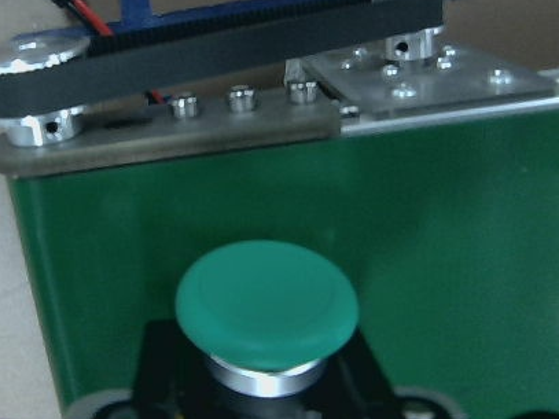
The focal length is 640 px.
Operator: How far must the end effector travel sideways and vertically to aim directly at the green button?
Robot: right 0.2 centimetres and up 2.4 centimetres
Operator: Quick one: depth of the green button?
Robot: 13.3 centimetres
